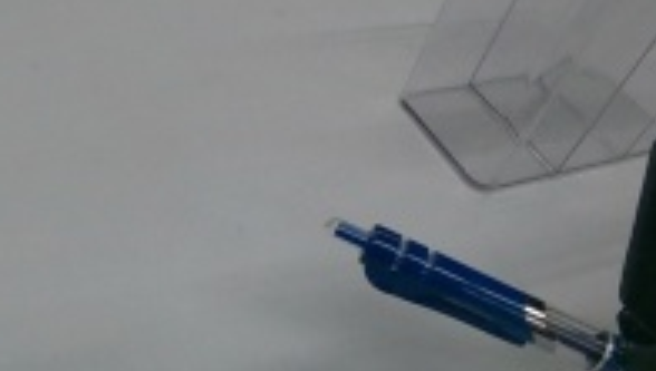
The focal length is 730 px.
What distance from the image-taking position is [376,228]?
0.667ft

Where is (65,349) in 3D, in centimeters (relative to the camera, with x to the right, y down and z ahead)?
(-7.3, 4.6, 19.6)

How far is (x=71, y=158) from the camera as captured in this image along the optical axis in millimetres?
244

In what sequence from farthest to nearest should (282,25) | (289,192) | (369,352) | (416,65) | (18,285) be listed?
1. (282,25)
2. (416,65)
3. (289,192)
4. (369,352)
5. (18,285)

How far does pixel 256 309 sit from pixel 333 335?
0.082ft

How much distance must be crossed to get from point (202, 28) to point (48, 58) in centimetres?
7.3

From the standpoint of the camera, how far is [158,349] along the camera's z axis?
0.20 meters

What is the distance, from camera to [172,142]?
0.27 m

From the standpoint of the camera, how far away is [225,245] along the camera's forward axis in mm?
239

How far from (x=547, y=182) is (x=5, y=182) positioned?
213 millimetres

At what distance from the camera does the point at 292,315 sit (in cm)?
22.7

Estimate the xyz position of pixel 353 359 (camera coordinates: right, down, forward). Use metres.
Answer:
(0.007, 0.052, 0.224)

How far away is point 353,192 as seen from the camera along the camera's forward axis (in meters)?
0.28

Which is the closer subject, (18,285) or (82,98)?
(18,285)

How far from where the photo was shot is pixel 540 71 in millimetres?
261

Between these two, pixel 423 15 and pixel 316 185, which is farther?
pixel 423 15

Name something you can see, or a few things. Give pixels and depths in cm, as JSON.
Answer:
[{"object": "pen", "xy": [450, 289], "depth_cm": 20.2}]

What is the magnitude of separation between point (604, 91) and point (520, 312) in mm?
113
